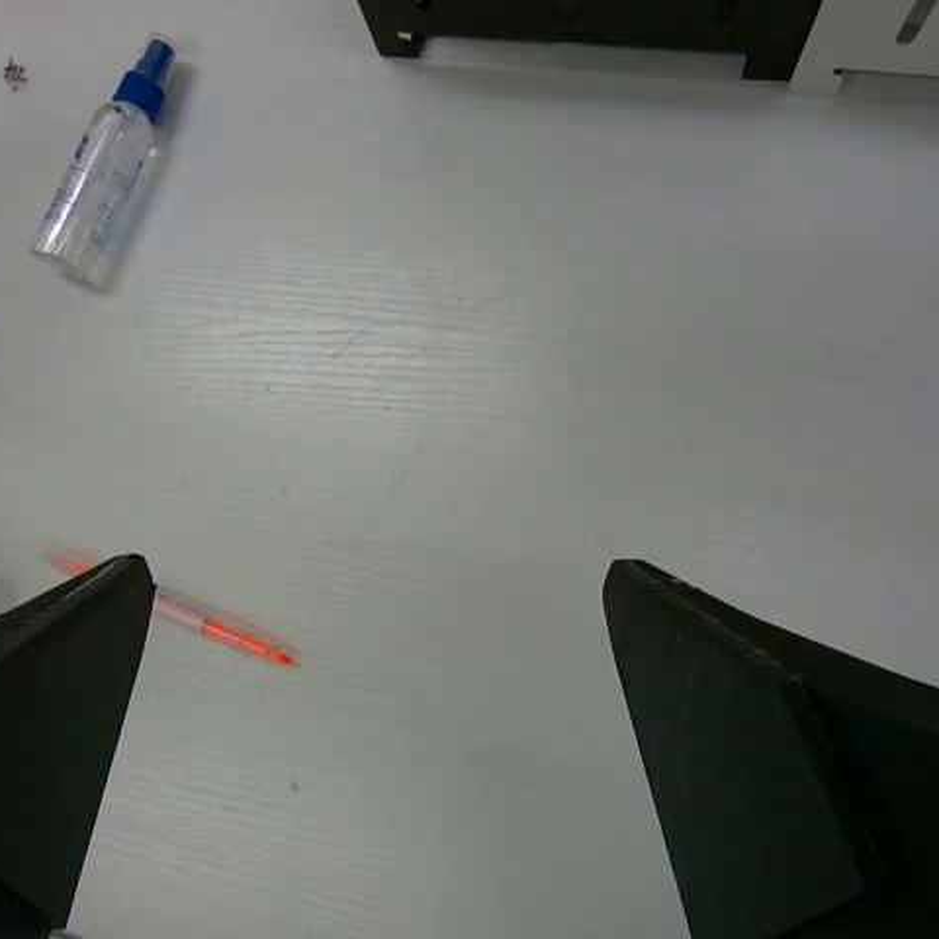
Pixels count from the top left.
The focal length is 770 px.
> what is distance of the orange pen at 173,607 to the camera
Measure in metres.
0.363m
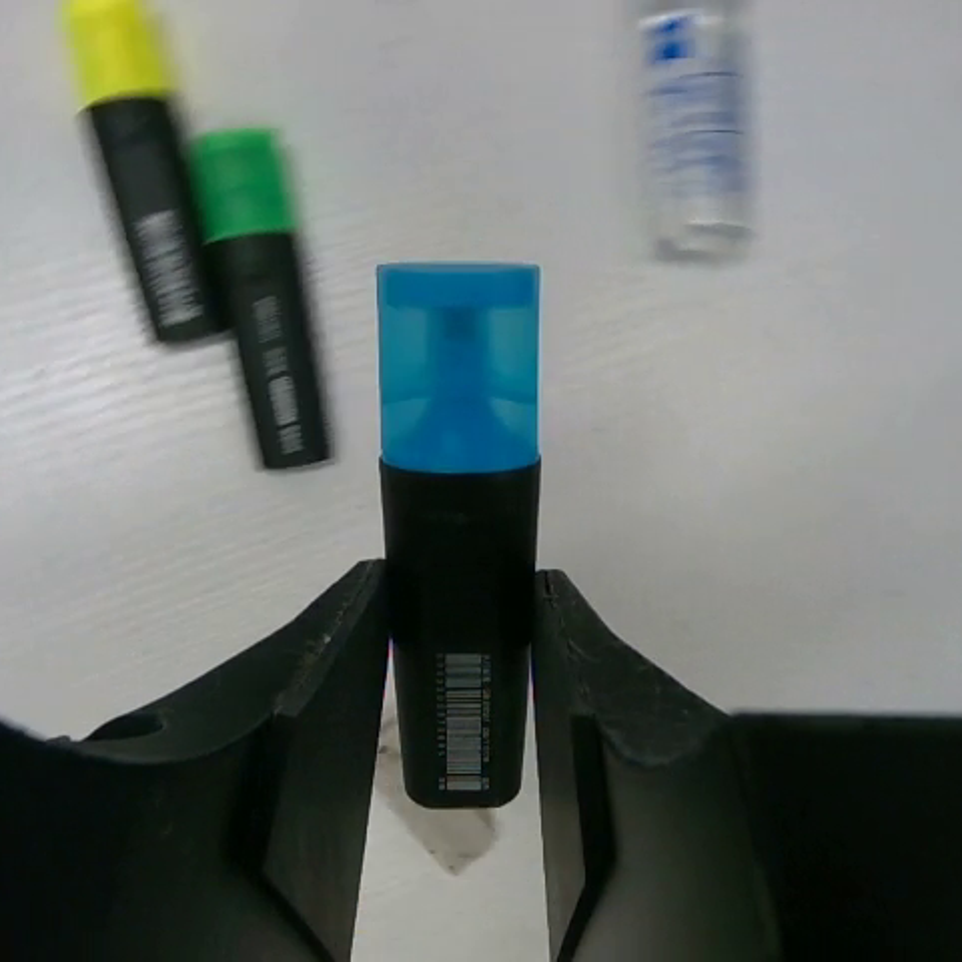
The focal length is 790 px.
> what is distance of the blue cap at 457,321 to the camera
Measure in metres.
0.119m
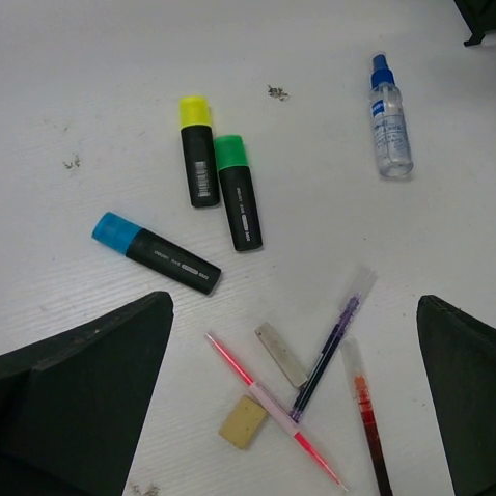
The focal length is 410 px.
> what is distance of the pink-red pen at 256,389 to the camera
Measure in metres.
0.301m
